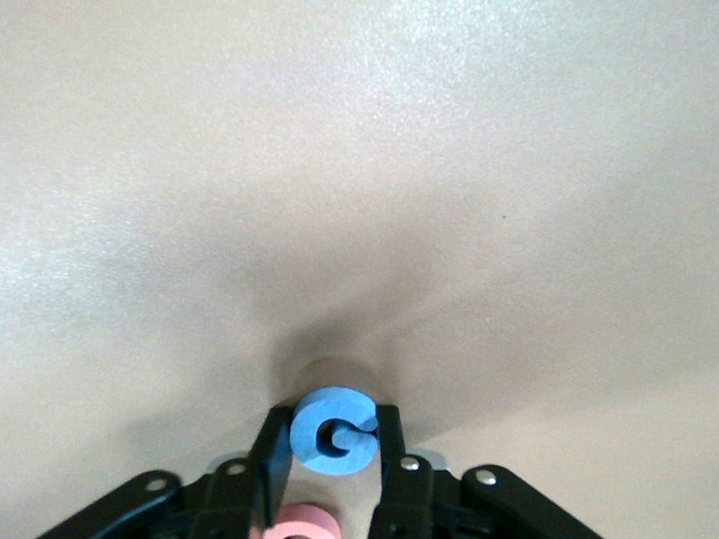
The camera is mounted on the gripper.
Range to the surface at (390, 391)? 6.0 inches
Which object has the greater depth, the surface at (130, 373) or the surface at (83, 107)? the surface at (130, 373)
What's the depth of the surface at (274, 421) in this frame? 5.7 inches
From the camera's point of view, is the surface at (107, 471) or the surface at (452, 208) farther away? the surface at (107, 471)
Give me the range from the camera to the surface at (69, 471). 6.2 inches
